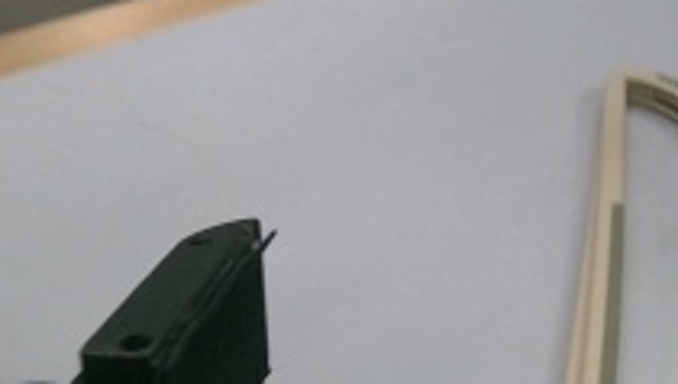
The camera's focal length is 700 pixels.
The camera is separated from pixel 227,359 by 3.3 in.
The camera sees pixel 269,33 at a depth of 19.4 in.
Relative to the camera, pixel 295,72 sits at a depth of 17.8 in.
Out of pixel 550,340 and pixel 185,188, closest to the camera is pixel 550,340.
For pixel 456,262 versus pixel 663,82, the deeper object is pixel 663,82.
